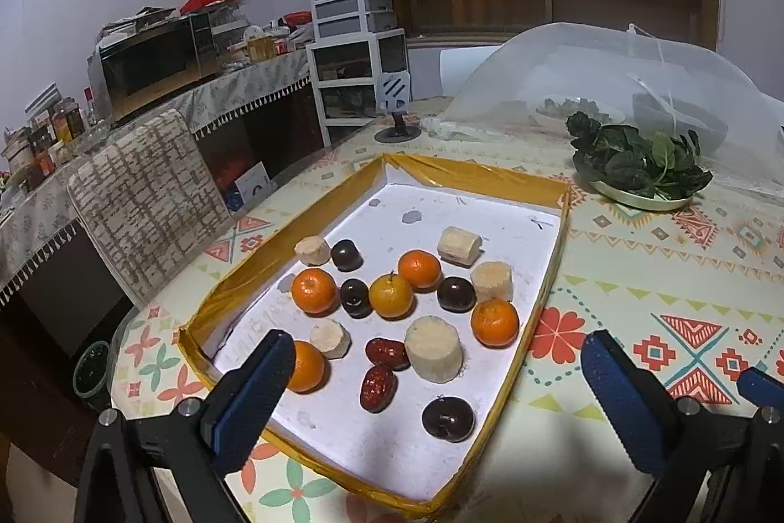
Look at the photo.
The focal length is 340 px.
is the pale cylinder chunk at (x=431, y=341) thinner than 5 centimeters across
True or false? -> True.
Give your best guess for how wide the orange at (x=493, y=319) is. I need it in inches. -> 1.3 inches.
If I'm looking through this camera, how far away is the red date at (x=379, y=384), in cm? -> 19.2 centimeters.
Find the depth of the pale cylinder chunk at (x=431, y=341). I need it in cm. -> 19.9 centimeters.
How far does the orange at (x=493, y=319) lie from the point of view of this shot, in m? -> 0.216 meters.
